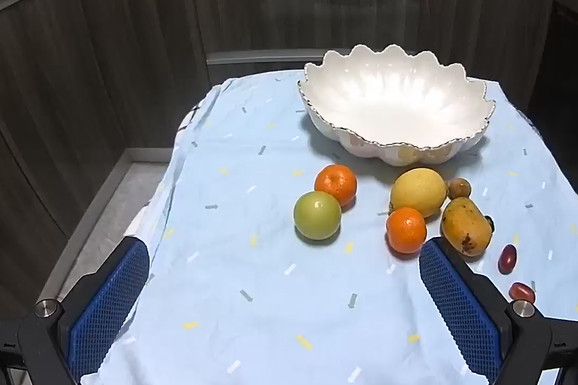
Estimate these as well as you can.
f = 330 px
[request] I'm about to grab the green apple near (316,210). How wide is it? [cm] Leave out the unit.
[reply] 4.5
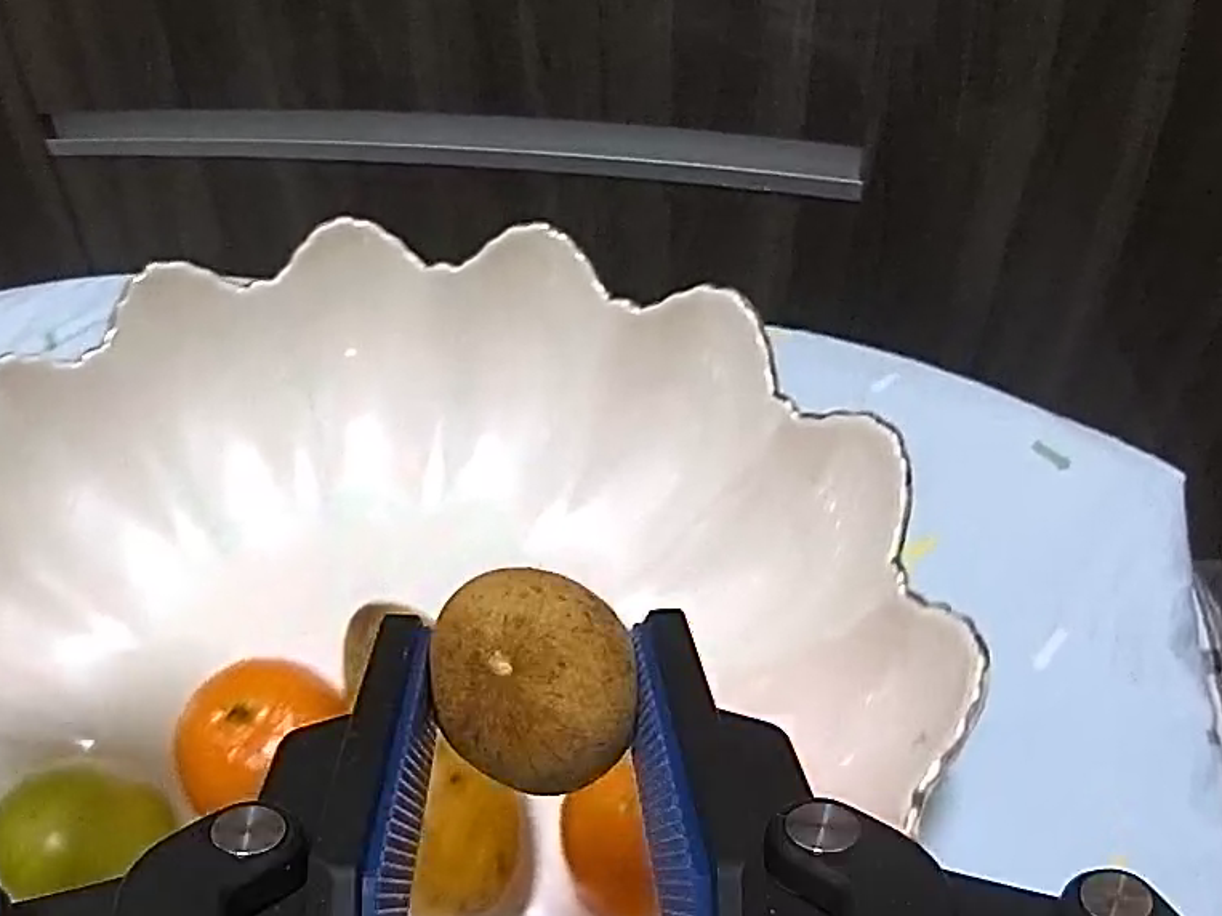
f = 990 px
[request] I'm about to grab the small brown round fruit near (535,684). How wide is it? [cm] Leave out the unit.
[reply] 2.3
